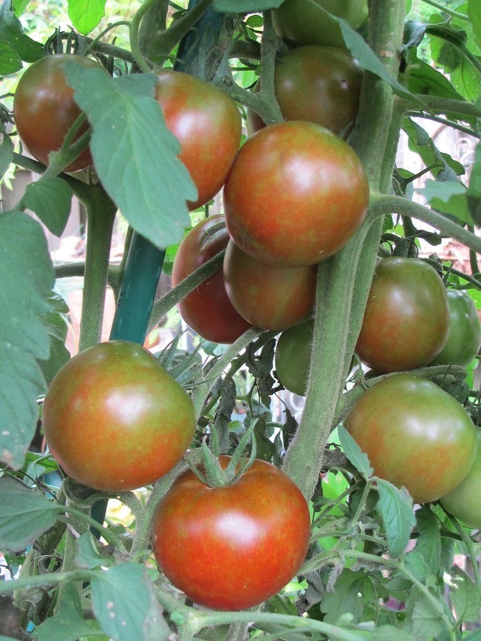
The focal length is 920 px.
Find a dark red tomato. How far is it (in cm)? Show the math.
Location: (233, 537)
Opposite edges: (156, 559), (309, 514)
Apparent span = √((309 - 156)² + (559 - 514)²) = 159 px
Real span ≈ 7.4 cm
Distance = focal length × real span / apparent span = 920 × 7.4 / 159 = 42.8 cm
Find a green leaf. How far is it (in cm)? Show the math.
Location: (135, 152)
Opposite edges: (97, 70), (176, 241)
Apparent span = √((176 - 97)² + (241 - 70)²) = 188 px
Real span ≈ 7.5 cm
Distance = focal length × real span / apparent span = 920 × 7.5 / 188 = 36.7 cm
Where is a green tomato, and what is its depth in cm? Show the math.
Location: (294, 357)
Opposite edges: (290, 391), (299, 323)
Apparent span = √((299 - 290)² + (391 - 323)²) = 69 px
Real span ≈ 4.1 cm
Distance = focal length × real span / apparent span = 920 × 4.1 / 69 = 54.7 cm
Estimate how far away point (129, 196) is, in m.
0.352
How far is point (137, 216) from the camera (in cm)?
34.9
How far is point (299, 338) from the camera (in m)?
0.544
